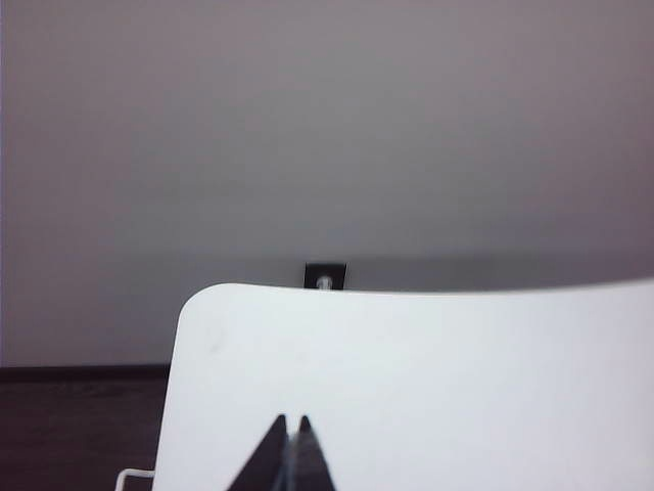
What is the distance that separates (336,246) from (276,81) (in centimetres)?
35.4

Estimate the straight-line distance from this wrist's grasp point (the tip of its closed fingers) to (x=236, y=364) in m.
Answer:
0.370

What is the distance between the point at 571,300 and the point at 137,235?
2.349ft

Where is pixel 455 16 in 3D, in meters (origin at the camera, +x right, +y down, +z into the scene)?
(0.162, -0.312, 0.633)

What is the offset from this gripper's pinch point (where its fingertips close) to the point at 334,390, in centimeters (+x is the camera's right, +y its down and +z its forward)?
(0.8, 9.6, 34.0)

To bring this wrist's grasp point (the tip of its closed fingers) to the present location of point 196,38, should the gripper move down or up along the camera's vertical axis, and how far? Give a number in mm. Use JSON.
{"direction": "up", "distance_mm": 316}

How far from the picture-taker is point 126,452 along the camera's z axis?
41.64 inches

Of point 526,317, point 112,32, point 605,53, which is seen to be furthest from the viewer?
point 605,53

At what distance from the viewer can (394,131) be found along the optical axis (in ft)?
2.447

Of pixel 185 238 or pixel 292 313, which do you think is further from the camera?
pixel 185 238

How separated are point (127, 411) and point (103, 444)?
0.280ft

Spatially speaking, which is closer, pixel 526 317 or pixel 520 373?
pixel 520 373

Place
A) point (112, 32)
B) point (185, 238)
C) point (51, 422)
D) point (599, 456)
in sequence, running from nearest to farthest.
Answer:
point (599, 456)
point (112, 32)
point (185, 238)
point (51, 422)

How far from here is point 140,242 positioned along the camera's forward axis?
34.18 inches

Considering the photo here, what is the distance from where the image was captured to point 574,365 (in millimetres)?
477

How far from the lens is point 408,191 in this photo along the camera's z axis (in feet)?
2.738

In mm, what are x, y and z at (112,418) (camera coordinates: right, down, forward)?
(-531, 410, 1112)

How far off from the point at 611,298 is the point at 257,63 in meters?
0.551

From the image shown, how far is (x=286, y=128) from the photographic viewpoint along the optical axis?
725mm

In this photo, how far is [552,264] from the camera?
3.268 feet

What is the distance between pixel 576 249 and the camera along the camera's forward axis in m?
0.971

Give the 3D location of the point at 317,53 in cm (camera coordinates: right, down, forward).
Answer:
(-2.6, -26.9, 64.9)

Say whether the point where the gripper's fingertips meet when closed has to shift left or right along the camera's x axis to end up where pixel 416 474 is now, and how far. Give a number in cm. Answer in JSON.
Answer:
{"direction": "right", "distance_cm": 7.6}

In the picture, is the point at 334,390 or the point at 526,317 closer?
the point at 334,390

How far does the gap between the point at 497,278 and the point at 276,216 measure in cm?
50.5

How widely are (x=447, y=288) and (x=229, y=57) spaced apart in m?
0.659

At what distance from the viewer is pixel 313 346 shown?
470 mm
